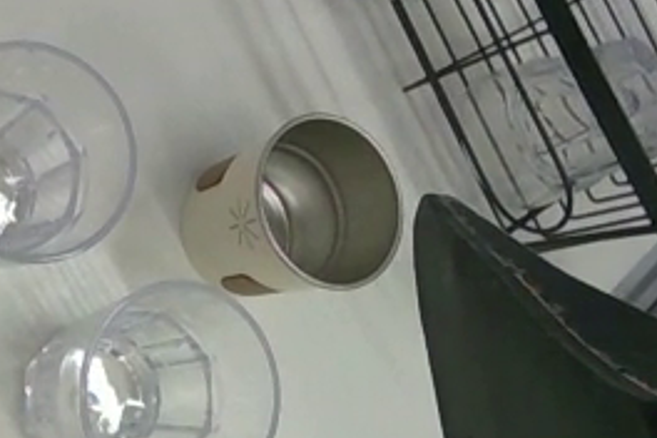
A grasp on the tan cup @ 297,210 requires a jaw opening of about 100 mm.
